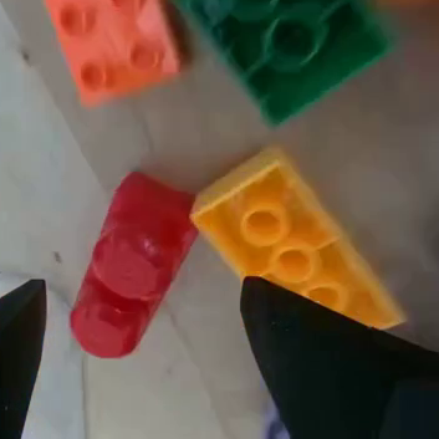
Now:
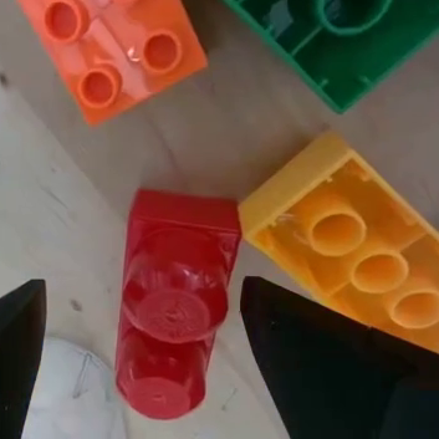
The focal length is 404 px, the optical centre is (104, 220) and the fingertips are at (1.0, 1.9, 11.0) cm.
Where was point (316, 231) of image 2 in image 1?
[249, 223]
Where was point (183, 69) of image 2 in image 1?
[158, 72]
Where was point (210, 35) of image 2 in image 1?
[190, 50]
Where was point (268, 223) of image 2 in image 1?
[209, 209]
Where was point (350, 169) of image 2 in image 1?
[277, 176]
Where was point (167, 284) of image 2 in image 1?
[130, 250]
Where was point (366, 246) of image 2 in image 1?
[286, 242]
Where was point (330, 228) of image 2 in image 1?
[261, 222]
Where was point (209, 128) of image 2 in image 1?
[181, 125]
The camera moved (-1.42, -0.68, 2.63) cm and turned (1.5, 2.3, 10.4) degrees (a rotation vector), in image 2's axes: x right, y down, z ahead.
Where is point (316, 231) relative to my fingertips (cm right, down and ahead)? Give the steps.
Same point in image 1: (249, 223)
Lens distortion: small
Without the rotation = (249, 223) rotated by (-1.5, -2.3, -10.4) degrees = (230, 209)
Shift in x = 230 - 316 = -86 px
Pixels from centre = 230 - 104 = 126 px
Depth = (focal length * move right - pixels from centre * move ahead) / shift = (404 * (-1.42) - 126 * 2.63) / (-86) = (-573.68 - 331.38) / (-86) = -905.06 / (-86) = 10.5 cm
Right of the camera = (x - centre x) * depth / focal length = (316 - 104) * 10.5 / 404 = 5.5 cm
Down from the camera = (y - centre y) * depth / focal length = (231 - 220) * 10.5 / 404 = 0.3 cm
From the fingertips = (right, down, depth) - fingertips = (5.5, 0.3, 10.5) - (1.0, 1.9, 11.0) = (4.5, -1.6, -0.5) cm
If I closed now, would that point be between the fingertips? maybe
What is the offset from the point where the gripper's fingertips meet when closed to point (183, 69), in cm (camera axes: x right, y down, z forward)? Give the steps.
Same point in image 1: (158, 72)
Lens distortion: small
Without the rotation = (158, 72) rotated by (-1.5, -2.3, -10.4) degrees = (115, 79)
Shift in x = 115 - 183 = -68 px
Pixels from centre = 115 - 104 = 11 px
Depth = (focal length * move right - pixels from centre * move ahead) / shift = (404 * (-1.42) - 11 * 2.63) / (-68) = (-573.68 - 28.93) / (-68) = -602.61 / (-68) = 8.9 cm
Right of the camera = (x - centre x) * depth / focal length = (183 - 104) * 8.9 / 404 = 1.7 cm
Down from the camera = (y - centre y) * depth / focal length = (69 - 220) * 8.9 / 404 = -3.3 cm
From the fingertips = (right, down, depth) - fingertips = (1.7, -3.3, 8.9) - (1.0, 1.9, 11.0) = (0.7, -5.2, -2.1) cm
If I closed now, would that point be between the fingertips? no
